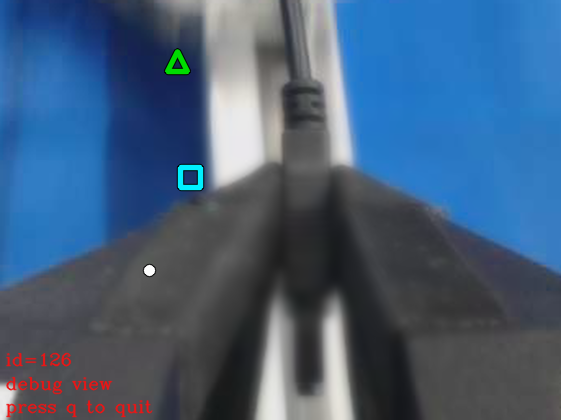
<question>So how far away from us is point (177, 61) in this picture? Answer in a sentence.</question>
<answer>I'd say 26 centimetres.</answer>
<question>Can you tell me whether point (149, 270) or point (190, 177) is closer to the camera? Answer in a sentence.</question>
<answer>It looks like point (149, 270) is nearer.</answer>
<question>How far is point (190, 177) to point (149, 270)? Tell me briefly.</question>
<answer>About 16 centimetres.</answer>
